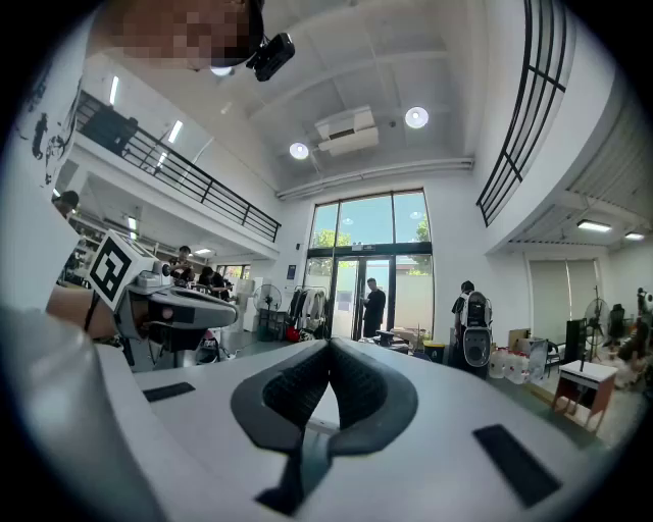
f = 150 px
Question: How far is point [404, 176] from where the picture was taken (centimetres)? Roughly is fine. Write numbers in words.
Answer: four hundred eighty-two centimetres

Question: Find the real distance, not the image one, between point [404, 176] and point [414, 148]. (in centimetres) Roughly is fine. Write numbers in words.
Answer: one hundred twenty-nine centimetres

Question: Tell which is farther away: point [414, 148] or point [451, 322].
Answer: point [414, 148]

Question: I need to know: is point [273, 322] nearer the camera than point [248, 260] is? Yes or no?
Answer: yes

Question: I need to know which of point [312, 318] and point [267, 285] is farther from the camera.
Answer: point [267, 285]

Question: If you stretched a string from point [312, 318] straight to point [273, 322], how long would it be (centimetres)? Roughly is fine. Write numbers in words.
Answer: one hundred sixty-seven centimetres

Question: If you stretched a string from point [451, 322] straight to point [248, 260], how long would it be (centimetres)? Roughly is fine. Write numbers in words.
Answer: eight hundred forty-one centimetres

